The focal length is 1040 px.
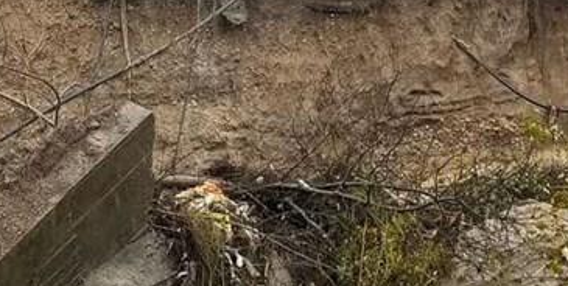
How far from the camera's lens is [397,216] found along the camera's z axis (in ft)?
26.0

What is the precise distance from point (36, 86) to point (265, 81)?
227cm

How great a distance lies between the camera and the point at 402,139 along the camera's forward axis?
10.3 m

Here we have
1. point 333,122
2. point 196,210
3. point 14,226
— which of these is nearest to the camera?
point 14,226

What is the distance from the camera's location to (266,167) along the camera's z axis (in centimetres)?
963

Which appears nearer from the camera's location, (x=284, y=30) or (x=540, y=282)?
(x=540, y=282)

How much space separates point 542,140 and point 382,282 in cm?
324

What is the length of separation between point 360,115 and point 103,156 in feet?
12.7

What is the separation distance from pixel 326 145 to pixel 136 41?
228 centimetres

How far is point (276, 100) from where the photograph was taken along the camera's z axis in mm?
10639

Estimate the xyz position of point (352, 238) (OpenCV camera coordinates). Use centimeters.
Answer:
(52, 73, 791)

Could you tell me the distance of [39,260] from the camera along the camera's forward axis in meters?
6.91

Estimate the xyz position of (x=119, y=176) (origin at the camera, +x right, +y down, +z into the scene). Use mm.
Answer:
(-1177, 239, 7430)

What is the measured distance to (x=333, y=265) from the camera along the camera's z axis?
7936 mm

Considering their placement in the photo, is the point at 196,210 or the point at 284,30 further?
the point at 284,30

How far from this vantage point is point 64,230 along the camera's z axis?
7.04 metres

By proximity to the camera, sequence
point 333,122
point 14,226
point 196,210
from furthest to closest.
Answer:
point 333,122 → point 196,210 → point 14,226

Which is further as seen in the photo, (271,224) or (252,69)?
(252,69)

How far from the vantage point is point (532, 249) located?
308 inches

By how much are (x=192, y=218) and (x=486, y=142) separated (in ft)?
13.9

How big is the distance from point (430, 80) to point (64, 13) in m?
3.84

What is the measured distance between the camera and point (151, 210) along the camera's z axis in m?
8.14

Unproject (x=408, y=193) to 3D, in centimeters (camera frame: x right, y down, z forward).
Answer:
(100, 41, 841)
